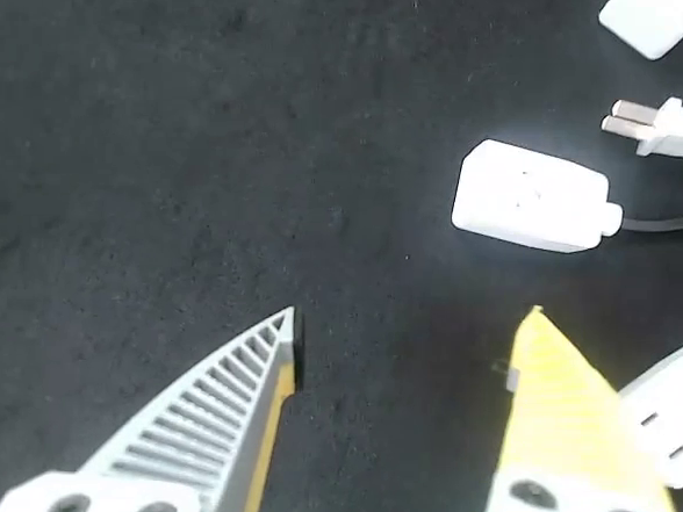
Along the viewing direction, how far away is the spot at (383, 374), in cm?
19.4 centimetres
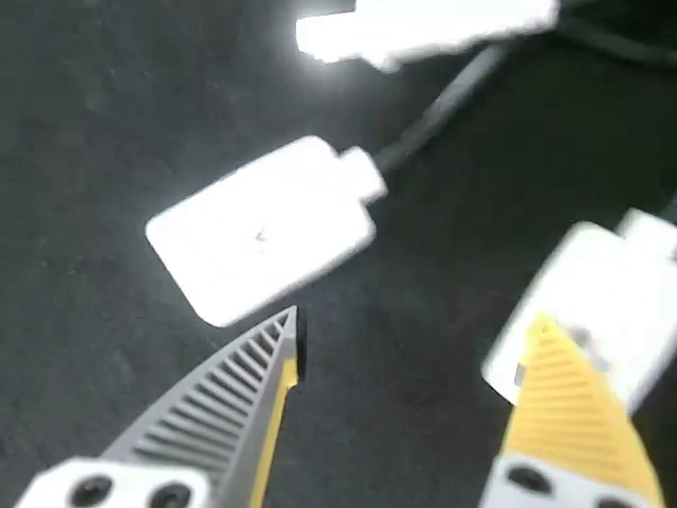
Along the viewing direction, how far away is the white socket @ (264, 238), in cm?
11.7 centimetres
